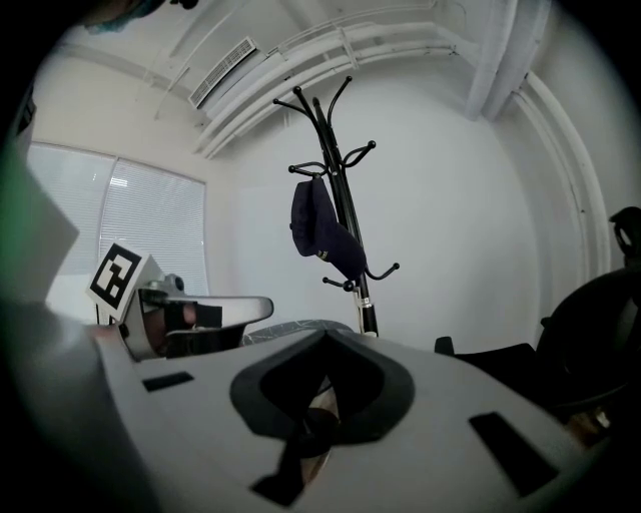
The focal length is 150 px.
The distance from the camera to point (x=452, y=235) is 76.1 cm.
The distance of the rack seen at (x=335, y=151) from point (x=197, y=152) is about 227.9 cm.
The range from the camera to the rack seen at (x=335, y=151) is 39.6 cm.
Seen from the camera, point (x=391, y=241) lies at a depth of 92.0 cm.
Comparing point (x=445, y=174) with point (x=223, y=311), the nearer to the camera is point (x=223, y=311).
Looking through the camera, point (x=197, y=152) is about 145.4 cm away.
